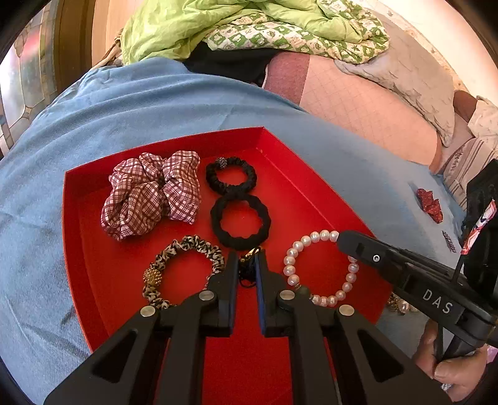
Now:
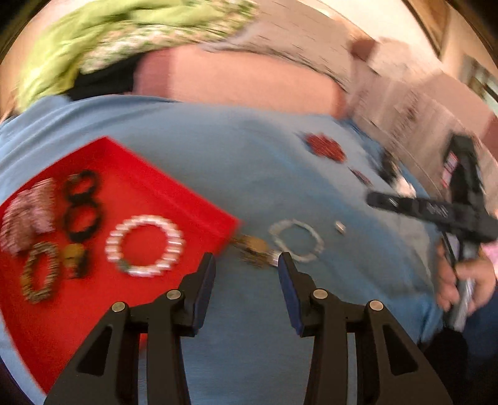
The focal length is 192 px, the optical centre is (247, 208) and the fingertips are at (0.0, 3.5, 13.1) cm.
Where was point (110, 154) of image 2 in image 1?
[263, 149]
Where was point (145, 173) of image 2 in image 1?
[308, 184]
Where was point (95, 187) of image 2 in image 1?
[254, 183]
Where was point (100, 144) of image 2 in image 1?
[255, 133]
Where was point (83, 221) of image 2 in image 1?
[241, 222]
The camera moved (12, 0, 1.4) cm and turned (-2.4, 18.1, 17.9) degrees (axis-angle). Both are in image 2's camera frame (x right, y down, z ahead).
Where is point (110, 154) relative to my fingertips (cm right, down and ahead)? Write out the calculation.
In image 1: (263, 149)
Lens distortion: too large to triangulate
Depth by eye ~ 22.3 cm
Right of the camera ~ -20.4 cm
Down from the camera ~ -7.9 cm
Offset = (right, down, depth) - fingertips = (-20.4, -7.9, 22.3) - (0.0, 3.5, 13.1) = (-20.4, -11.4, 9.2) cm
Between the fingers? no
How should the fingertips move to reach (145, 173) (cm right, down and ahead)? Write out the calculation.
In image 1: (308, 184)
Lens distortion: too large to triangulate
Depth by eye ~ 20.3 cm
Right of the camera ~ -12.1 cm
Down from the camera ~ -4.1 cm
Offset = (right, down, depth) - fingertips = (-12.1, -4.1, 20.3) - (0.0, 3.5, 13.1) = (-12.1, -7.6, 7.2) cm
Between the fingers? no
